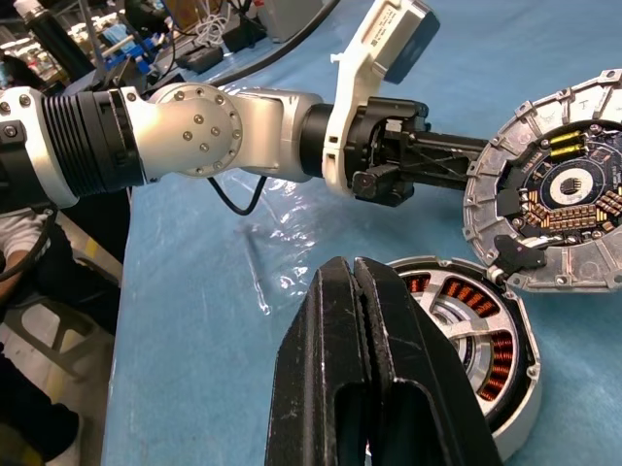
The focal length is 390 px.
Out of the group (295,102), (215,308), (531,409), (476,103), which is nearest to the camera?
(531,409)

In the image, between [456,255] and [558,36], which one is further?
[558,36]

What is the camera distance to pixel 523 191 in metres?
0.169

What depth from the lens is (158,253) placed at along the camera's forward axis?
1.274ft

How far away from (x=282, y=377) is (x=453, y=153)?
0.543 feet

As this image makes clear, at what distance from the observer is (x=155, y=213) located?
0.466 meters

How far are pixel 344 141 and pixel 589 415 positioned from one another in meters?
0.166

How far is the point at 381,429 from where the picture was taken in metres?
0.062

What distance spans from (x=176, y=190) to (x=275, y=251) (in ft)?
0.783

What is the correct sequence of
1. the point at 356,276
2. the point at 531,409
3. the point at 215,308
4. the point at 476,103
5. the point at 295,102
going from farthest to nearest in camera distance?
the point at 476,103, the point at 215,308, the point at 295,102, the point at 531,409, the point at 356,276

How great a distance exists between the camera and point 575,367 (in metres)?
0.162

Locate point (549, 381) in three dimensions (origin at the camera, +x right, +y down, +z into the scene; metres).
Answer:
(0.105, 0.063, 0.165)

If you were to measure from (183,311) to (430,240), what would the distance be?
196 mm

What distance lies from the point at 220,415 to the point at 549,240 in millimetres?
194

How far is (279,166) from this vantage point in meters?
0.248

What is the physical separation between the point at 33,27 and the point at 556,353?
1.224 m

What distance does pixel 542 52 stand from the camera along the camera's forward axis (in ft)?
1.166

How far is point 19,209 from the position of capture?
0.206 metres

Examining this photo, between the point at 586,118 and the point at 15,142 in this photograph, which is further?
the point at 15,142

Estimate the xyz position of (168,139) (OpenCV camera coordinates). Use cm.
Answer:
(-7.9, -5.5, 21.6)

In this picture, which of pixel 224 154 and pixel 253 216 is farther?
pixel 253 216

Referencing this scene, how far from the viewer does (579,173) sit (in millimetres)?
152

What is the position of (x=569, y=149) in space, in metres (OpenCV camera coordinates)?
(0.108, -0.035, 0.157)
